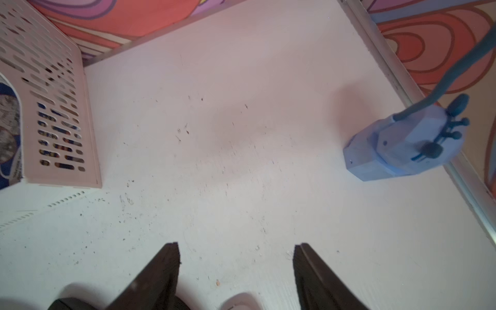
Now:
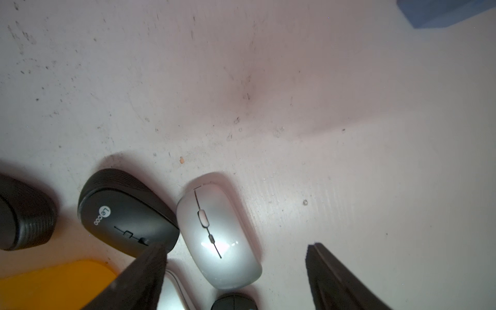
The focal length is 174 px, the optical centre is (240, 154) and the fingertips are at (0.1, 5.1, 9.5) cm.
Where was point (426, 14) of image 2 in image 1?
[363, 173]
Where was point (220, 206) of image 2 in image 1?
out of view
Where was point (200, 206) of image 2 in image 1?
out of view
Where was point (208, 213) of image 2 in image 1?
out of view
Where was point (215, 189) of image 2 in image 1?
[245, 308]
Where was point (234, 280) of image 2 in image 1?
out of view
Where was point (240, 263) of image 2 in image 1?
out of view
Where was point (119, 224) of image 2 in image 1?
out of view
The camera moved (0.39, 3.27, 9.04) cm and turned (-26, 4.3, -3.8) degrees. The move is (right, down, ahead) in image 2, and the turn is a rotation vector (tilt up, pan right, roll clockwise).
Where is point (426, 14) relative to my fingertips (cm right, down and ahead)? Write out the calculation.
In image 1: (363, 173)
Lens distortion: small, but non-square pixels can throw off triangulation
Depth ≈ 13.4 cm
Right of the camera ≈ 14.3 cm
Down from the camera ≈ -10.1 cm
Offset = (right, down, depth) - fingertips = (14.3, -10.1, 13.4) - (0.1, 5.1, 9.5) = (14.2, -15.2, 3.9) cm
Is that point where the fingertips would close? no
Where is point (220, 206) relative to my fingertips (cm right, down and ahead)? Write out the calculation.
In image 1: out of view, so can't triangulate
Depth ≈ 16.4 cm
Right of the camera ≈ -1.9 cm
Down from the camera ≈ 4.5 cm
Offset = (right, down, depth) - fingertips = (-1.9, 4.5, 16.4) - (0.1, 5.1, 9.5) = (-2.0, -0.6, 6.9) cm
Is that point where the fingertips would close? no
